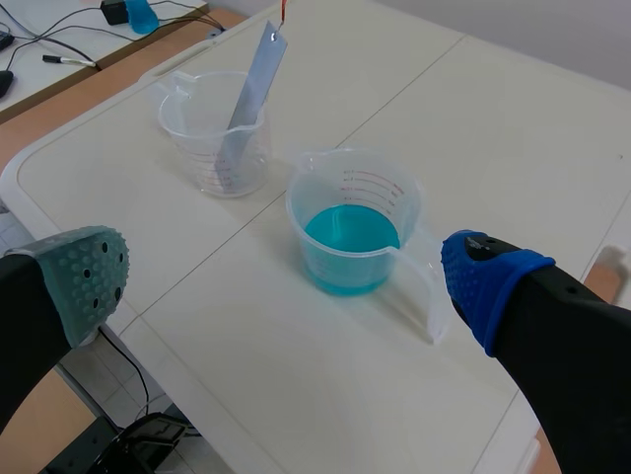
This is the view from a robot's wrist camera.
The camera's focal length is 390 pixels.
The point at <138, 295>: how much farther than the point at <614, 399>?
26.5 cm
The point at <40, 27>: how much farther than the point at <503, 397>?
69.6 cm
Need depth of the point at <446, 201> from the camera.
37.5 cm
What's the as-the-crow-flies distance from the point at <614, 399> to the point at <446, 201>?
32.7 cm
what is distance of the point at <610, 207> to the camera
37.4 cm
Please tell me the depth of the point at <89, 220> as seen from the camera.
37.1 cm
